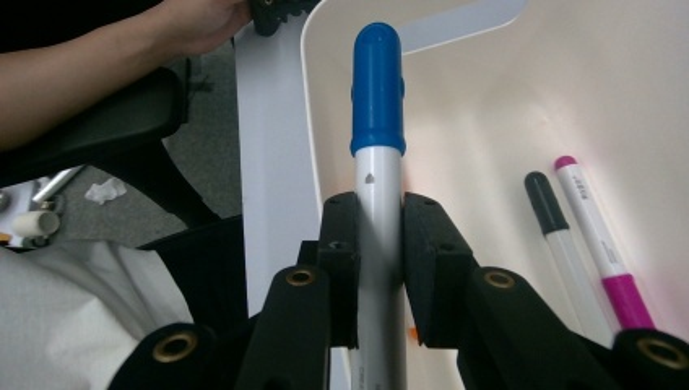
Of the spot at pixel 511,130 and the blue-capped marker at 377,147, the one with the larger depth is the spot at pixel 511,130.
Out of the spot at pixel 348,57 and the spot at pixel 96,186, closest to the camera is the spot at pixel 348,57.
The direct distance between the spot at pixel 366,273 and the blue-capped marker at 377,147 works out to 4.1 centimetres.
Of the spot at pixel 366,273 and the spot at pixel 528,153, the camera is closer to the spot at pixel 366,273.
The camera is separated from the spot at pixel 267,223 by 31.5 centimetres.
